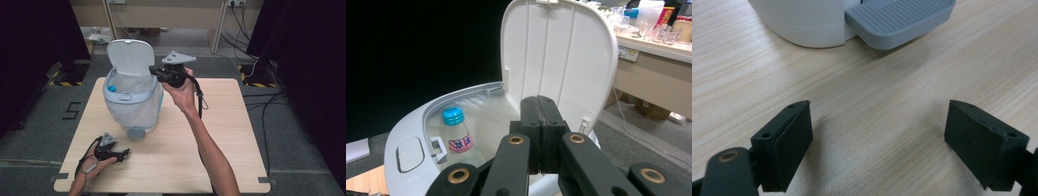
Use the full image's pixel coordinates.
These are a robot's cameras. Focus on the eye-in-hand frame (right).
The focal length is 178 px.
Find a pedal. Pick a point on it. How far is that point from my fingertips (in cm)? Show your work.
Where the fingertips would meet: pixel (880, 109), depth: about 11.4 cm
Pedal: pixel (900, 19), depth: about 11.0 cm
Forward = object depth - fingertip depth = 11.0 - 11.4 = -0.4 cm
Right of the fingertips: about 1.2 cm
Down from the fingertips: about -5.7 cm
Straight-line distance = sqrt(forward^2 + right^2 + down^2) = sqrt((-0.4)^2 + 1.2^2 + (-5.7)^2) = 5.8 cm
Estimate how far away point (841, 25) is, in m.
0.122
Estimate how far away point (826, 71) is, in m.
0.130
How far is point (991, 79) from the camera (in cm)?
12.9
